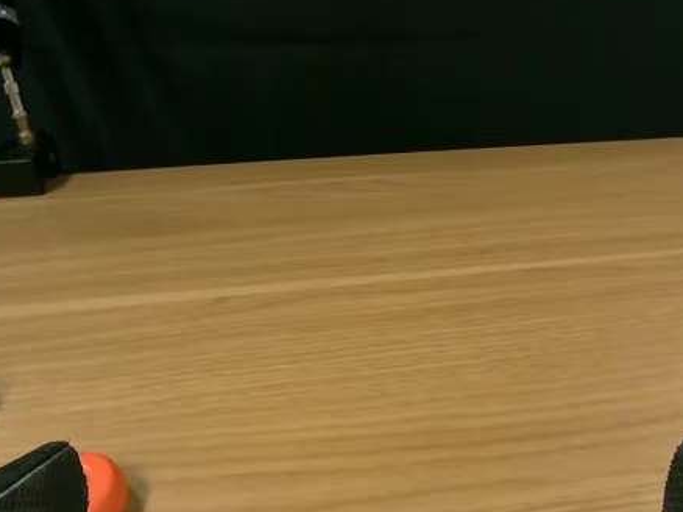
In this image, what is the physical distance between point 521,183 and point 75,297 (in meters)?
0.38

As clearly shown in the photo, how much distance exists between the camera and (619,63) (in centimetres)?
70.3

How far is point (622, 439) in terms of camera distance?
0.956 feet

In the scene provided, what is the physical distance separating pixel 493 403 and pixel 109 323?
0.24 metres

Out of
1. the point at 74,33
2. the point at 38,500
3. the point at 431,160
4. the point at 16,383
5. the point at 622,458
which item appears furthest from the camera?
the point at 74,33

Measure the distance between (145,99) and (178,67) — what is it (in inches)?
2.07

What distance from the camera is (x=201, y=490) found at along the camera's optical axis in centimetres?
27.8

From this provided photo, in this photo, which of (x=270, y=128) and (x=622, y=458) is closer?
(x=622, y=458)

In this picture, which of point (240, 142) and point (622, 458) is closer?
point (622, 458)

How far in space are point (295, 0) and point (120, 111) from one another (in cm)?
23.2

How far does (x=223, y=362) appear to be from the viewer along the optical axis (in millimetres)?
354

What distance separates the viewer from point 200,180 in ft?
1.91

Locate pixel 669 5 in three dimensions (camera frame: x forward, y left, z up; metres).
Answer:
(0.673, -0.378, 0.289)

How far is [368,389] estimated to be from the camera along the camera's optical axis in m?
0.33

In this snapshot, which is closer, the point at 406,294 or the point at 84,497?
the point at 84,497

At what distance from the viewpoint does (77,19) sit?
0.64 metres

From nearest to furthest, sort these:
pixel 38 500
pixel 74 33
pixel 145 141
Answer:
pixel 38 500, pixel 74 33, pixel 145 141

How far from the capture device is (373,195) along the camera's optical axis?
540mm

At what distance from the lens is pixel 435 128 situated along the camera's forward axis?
0.73 metres

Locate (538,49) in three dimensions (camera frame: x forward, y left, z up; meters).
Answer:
(0.688, -0.229, 0.240)

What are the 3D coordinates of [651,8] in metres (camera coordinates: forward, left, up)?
(0.674, -0.356, 0.285)

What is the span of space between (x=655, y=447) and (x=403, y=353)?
14.0 centimetres

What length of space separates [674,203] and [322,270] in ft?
1.03
